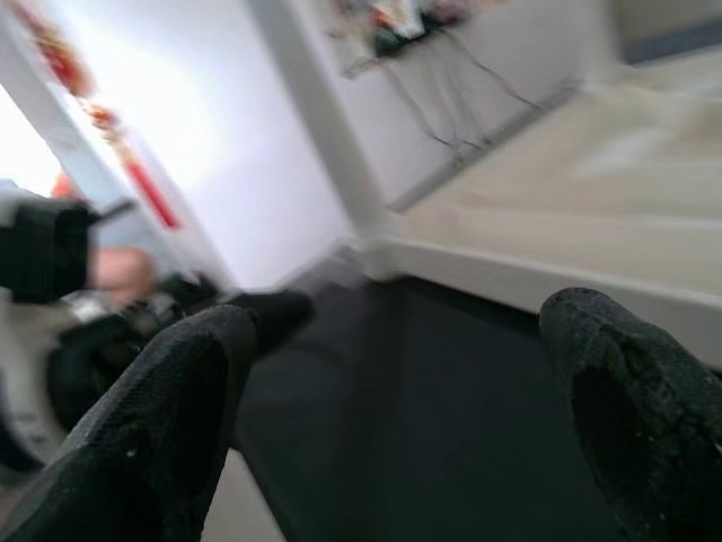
Not the pixel distance, the real one: how far is the point at 63,311 from the point at 267,463? A rough figure will do. Write numbers in words.
=> Six inches
How far into the scene is the point at 267,463, counting from the camera? A rough figure will do. Write numbers in words.
=> Twelve inches
For my depth test, please say which of the point at 340,388 and the point at 628,388 is the farther object.
=> The point at 340,388
hey which is further back, the point at 63,311 or the point at 609,417
=> The point at 63,311
Depth estimate for the point at 563,359, please. A rough figure will do. Write numbers in words.
=> Three inches
Is the point at 601,361 less than 4.1 inches out from the lens? Write 1 for yes and 0 for no.
=> 1
